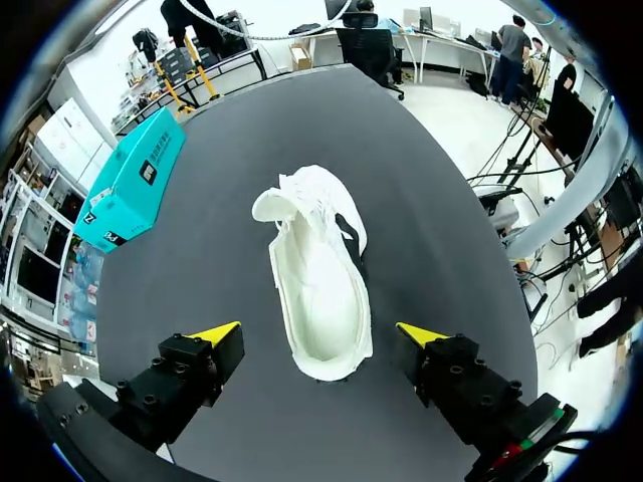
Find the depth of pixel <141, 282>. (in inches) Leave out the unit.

13.3

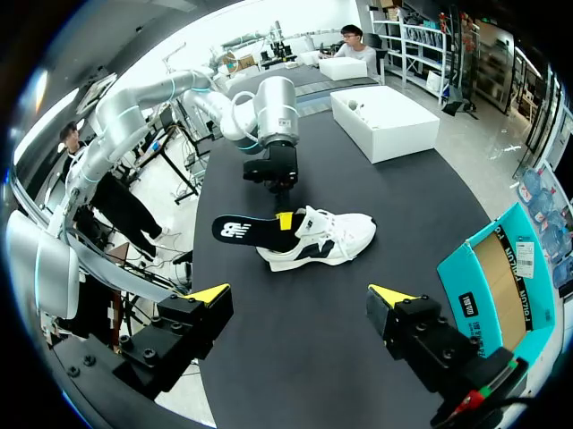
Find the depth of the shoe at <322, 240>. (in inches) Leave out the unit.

16.0

